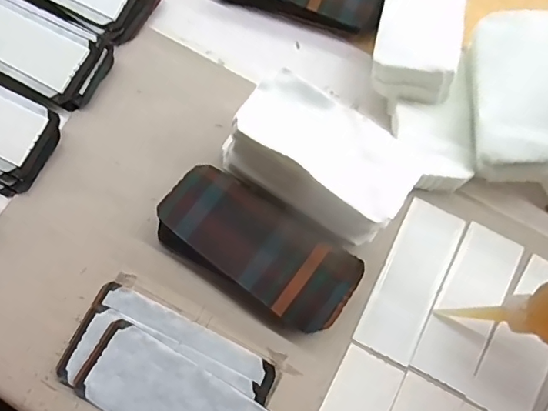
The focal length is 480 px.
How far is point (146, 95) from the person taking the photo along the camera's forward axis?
0.468 meters

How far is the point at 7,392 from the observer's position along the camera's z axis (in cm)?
34.5

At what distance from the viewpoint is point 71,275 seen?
392mm

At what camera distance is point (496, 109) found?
0.473 metres

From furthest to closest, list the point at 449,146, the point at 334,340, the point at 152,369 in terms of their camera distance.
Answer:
the point at 449,146
the point at 334,340
the point at 152,369

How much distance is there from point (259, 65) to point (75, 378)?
347 mm

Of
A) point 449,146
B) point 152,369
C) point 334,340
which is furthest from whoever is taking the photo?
point 449,146

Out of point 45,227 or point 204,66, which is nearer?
point 45,227

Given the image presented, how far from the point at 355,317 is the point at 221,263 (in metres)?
0.130

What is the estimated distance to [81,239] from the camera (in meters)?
0.404

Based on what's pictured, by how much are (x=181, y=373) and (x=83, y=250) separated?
0.139 metres

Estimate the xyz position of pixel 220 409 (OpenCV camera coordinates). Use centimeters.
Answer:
(-4.4, 16.7, 37.5)

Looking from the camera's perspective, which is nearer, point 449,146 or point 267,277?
point 267,277

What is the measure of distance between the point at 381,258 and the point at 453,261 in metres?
0.066

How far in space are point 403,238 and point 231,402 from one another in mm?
215

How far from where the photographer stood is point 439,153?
479 millimetres

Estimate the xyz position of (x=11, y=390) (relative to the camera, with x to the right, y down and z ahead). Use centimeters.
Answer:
(-21.3, 15.0, 34.6)

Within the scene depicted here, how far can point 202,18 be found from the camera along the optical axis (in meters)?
0.503

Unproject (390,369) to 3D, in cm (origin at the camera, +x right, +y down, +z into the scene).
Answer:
(9.7, 14.1, 42.0)

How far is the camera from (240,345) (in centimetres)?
39.7

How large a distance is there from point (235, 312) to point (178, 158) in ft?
0.515

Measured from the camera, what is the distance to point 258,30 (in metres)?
0.513
